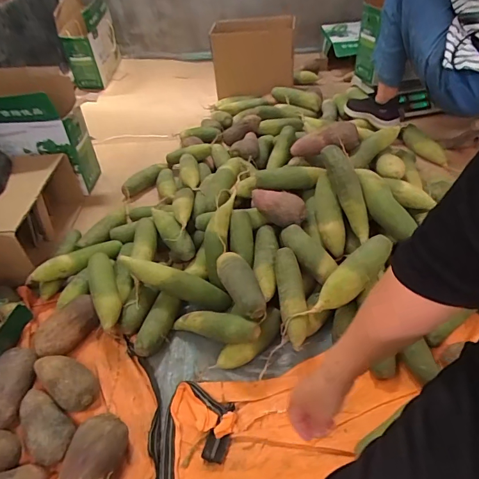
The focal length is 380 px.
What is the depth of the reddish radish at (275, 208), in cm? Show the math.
Opposite edges: (251, 204), (305, 209)
Actual span: about 12.5 cm
Span in pixels = sqrt((305 - 251)^2 + (209 - 204)^2) = 54 px
Distance = focal length * actual span / span in pixels = 380 * 12.5 / 54 = 88.0 cm
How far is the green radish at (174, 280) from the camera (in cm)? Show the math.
Opposite edges: (118, 259), (231, 305)
Actual span: about 26.4 cm
Span in pixels = sqrt((231 - 118)^2 + (305 - 259)^2) = 122 px
Distance = focal length * actual span / span in pixels = 380 * 26.4 / 122 = 82.2 cm
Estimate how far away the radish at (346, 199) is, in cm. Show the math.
Opposite edges: (325, 146), (368, 238)
Actual span: about 21.8 cm
Span in pixels = sqrt((368 - 325)^2 + (238 - 146)^2) = 102 px
Distance = focal length * actual span / span in pixels = 380 * 21.8 / 102 = 81.2 cm
